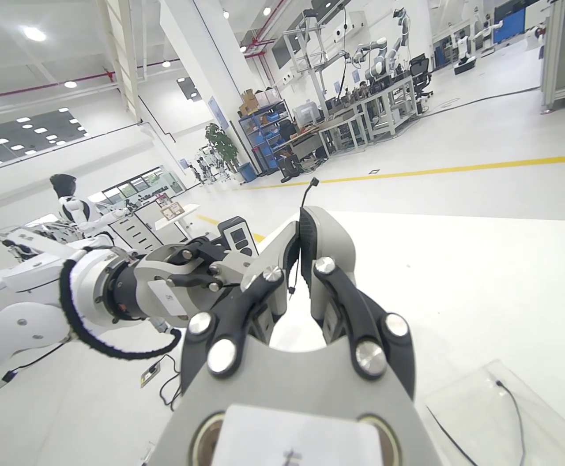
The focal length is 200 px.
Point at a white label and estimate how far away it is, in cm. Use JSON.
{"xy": [254, 436], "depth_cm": 4.6}
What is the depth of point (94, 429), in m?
1.140
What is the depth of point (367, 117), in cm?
369.1
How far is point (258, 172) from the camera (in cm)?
516.9
